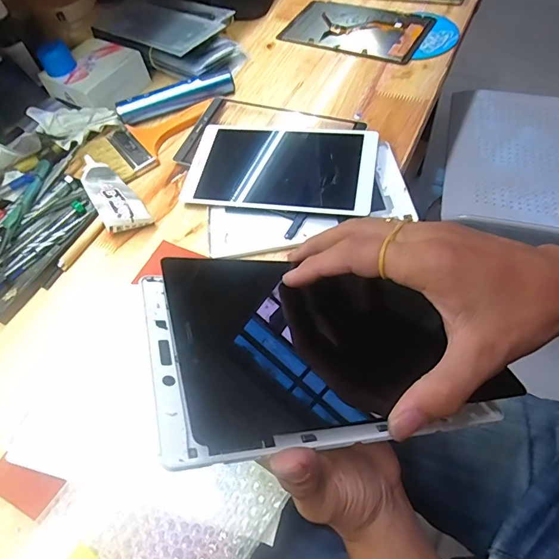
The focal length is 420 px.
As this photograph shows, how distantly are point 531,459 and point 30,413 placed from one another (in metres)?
0.458

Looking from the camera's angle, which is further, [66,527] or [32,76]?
[32,76]

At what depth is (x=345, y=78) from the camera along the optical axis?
0.548 m

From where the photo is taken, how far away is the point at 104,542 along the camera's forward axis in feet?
0.934

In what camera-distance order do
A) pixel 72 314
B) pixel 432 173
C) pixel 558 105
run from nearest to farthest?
1. pixel 72 314
2. pixel 558 105
3. pixel 432 173

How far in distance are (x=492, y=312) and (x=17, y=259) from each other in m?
0.436

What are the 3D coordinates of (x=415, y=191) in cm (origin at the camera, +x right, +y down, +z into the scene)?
(43.7, -28.6, 134.6)

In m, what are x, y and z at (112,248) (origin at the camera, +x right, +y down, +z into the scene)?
(-0.175, -0.032, 0.438)

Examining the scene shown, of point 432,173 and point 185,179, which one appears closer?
point 185,179

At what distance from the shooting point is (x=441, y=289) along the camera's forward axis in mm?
215

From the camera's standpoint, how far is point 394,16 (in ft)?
1.932

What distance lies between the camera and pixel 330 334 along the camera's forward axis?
0.956 ft

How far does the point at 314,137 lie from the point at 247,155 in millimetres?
79

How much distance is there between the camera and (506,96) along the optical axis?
85.9cm

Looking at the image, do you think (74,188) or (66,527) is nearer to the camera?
(66,527)

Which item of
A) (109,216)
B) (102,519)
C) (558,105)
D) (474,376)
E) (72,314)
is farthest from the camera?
(558,105)

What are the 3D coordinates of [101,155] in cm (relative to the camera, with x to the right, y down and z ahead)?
(-21.5, -15.0, 50.2)

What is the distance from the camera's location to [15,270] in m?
0.423

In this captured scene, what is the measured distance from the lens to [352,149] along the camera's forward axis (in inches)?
18.10

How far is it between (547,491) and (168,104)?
1.940 feet

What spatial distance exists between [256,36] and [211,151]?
0.247 m

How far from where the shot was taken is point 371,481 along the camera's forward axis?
0.246m

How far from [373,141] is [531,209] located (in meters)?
0.443
